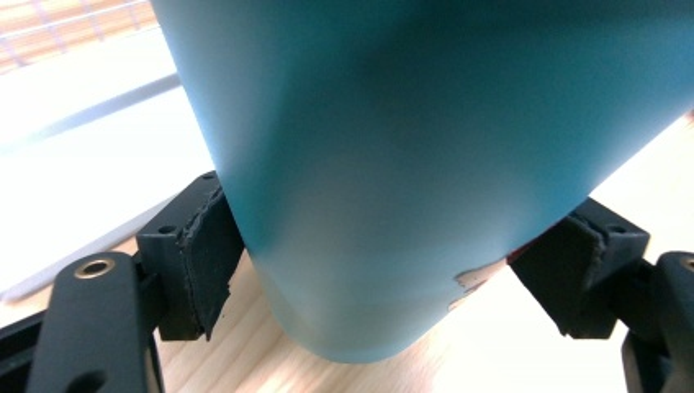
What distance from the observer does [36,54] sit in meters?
0.248

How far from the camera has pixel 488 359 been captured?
0.498 feet

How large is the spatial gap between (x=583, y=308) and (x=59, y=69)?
0.294 meters

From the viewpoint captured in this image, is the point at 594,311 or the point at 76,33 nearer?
the point at 594,311

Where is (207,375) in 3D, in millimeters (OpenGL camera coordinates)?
(-55, -71, -140)

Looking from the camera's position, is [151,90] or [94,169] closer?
[94,169]

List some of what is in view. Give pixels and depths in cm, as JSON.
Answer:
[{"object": "cup", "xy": [410, 164], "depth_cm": 4.6}]

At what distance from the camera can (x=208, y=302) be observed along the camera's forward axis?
0.081m

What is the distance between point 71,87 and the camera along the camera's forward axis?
0.214m

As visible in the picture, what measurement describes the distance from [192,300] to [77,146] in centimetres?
16.7

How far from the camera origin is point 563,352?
0.156 meters

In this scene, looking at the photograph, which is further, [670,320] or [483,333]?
[483,333]

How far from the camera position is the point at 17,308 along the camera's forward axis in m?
0.150

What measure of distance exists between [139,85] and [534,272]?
234 millimetres

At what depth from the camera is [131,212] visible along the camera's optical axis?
6.66 inches

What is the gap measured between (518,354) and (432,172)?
14.4cm

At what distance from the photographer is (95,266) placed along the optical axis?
0.069 metres

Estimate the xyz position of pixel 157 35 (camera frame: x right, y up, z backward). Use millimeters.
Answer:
(-134, 114, -250)
